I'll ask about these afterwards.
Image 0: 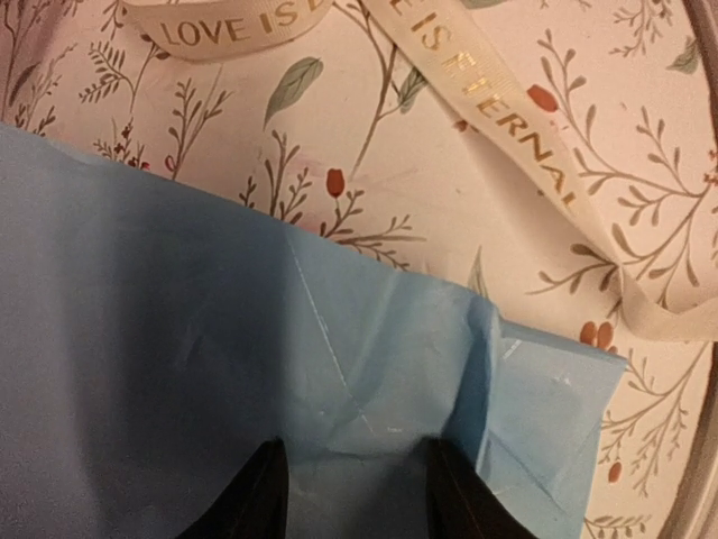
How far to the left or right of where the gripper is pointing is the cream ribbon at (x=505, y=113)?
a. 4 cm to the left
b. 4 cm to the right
b
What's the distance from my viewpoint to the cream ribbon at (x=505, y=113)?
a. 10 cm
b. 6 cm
a
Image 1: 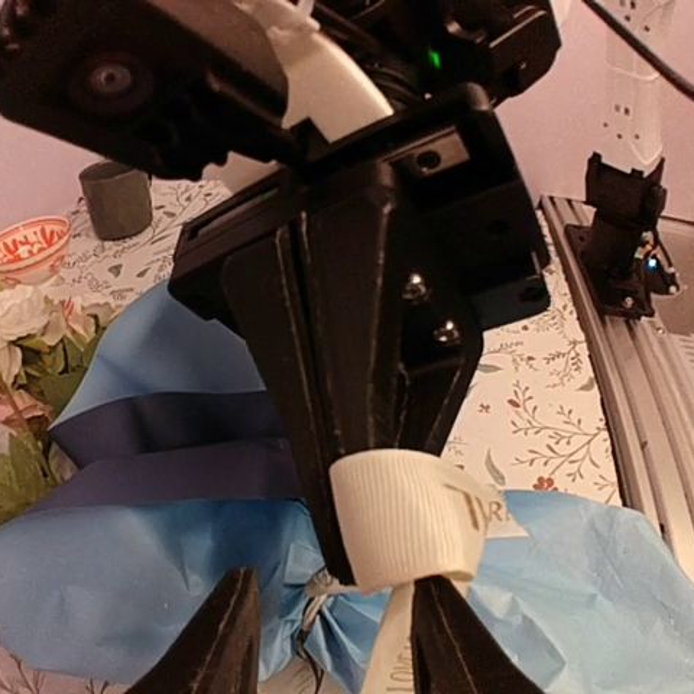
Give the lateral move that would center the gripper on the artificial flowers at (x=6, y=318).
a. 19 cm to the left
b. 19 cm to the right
a
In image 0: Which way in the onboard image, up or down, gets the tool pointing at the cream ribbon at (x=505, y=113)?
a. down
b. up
b
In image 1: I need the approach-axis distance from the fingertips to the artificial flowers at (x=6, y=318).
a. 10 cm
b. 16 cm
b
